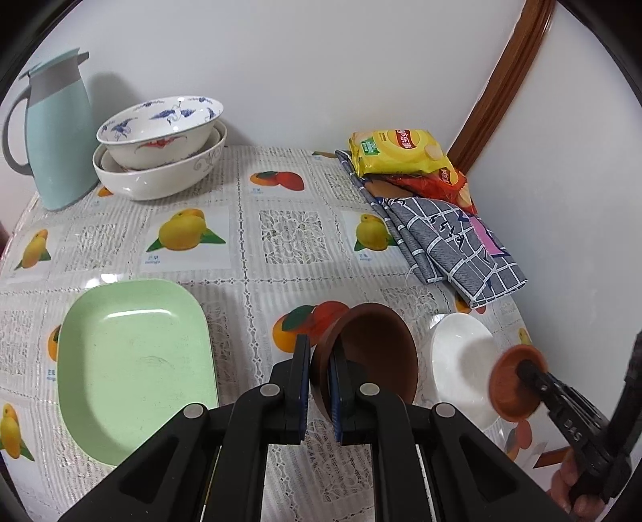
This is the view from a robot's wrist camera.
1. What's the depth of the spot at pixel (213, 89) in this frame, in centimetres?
28.8 cm
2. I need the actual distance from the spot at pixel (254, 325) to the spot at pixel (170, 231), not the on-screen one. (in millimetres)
143 mm
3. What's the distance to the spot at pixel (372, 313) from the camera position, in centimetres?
12.6 cm
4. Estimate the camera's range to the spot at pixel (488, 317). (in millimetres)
316 mm
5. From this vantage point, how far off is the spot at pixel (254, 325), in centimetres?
21.4 cm
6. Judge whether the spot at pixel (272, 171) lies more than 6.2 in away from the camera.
yes
